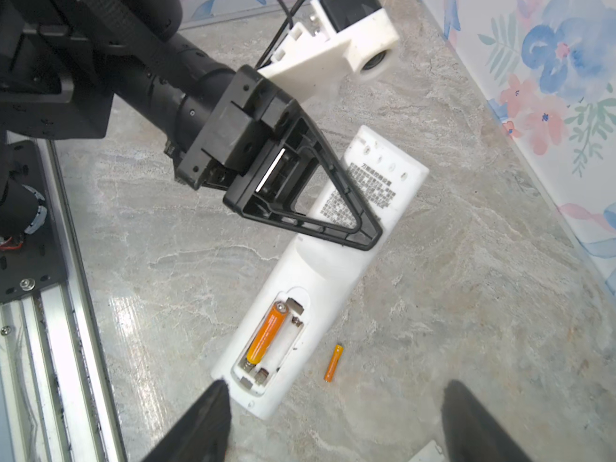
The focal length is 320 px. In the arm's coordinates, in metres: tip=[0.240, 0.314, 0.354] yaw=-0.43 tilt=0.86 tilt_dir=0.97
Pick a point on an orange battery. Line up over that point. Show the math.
Orange battery: at (277, 315)
Spot straight below the gripper: (298, 374)
Offset right in the image ≈ -0.015 m
Offset up in the image ≈ 0.030 m
Image right, in the arm's axes = (cos(yaw), sin(yaw)) = (cos(-0.43), sin(-0.43)) = (0.909, -0.417)
Image up, in the arm's axes = (-sin(yaw), cos(yaw)) = (0.417, 0.909)
Move = offset right * image right + offset up * image up = -0.015 * (0.909, -0.417) + 0.030 * (0.417, 0.909) = (-0.001, 0.034) m
New position = tip + move = (0.240, 0.314) + (-0.001, 0.034) = (0.239, 0.348) m
Distance to move = sqrt((-0.001)^2 + 0.034^2) = 0.034 m
Lined up to begin with (within 0.02 m)? 0.034 >= 0.02, so no
